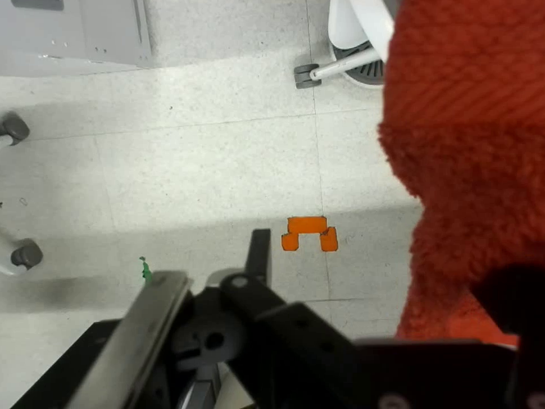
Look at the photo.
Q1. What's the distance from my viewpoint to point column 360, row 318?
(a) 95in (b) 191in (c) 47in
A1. c

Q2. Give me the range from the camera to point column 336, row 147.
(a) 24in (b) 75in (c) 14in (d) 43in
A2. d

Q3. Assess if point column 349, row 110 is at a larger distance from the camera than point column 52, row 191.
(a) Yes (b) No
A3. b

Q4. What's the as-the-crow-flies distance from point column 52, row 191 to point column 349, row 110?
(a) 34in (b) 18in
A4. a

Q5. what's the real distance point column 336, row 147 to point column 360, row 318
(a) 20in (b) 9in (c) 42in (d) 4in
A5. a

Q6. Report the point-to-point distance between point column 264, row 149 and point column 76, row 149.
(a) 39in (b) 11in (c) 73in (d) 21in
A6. d

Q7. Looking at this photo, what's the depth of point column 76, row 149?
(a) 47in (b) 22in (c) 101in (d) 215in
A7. a

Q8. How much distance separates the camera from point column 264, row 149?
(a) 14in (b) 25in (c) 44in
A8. c

